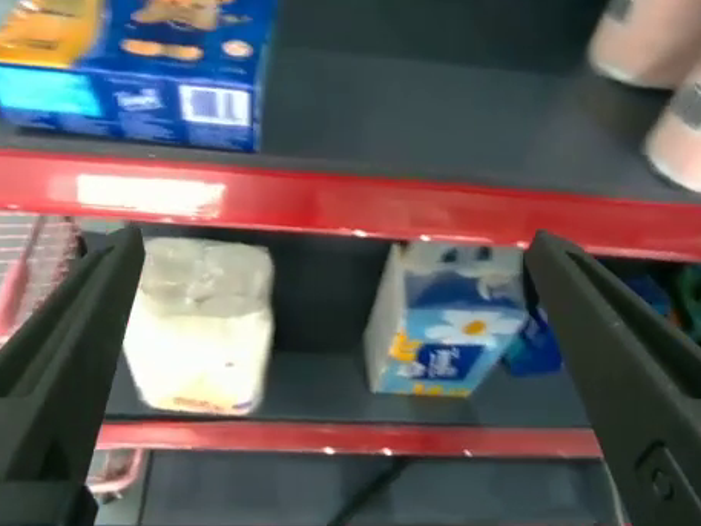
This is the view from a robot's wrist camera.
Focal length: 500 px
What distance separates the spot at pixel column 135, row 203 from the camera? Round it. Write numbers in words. Thirty-two centimetres
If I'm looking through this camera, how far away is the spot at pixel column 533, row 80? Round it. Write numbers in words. Forty-three centimetres
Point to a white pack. column 201, row 321
